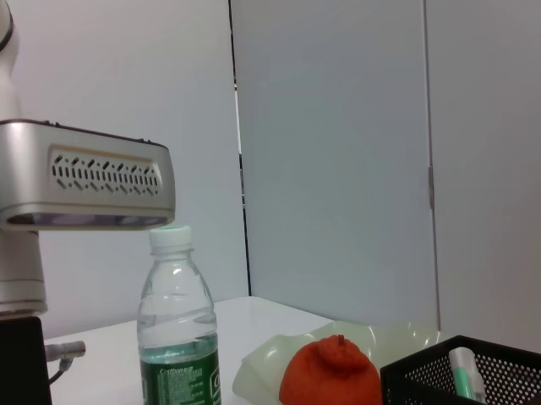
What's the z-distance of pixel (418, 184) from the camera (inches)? around 23.3 inches
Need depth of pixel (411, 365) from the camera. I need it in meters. around 0.283 meters
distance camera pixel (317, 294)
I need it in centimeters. around 75.9 centimeters
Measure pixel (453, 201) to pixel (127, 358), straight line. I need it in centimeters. around 42.7 centimeters
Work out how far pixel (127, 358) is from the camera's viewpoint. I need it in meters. around 0.631 meters
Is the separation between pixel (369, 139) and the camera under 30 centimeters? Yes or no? no
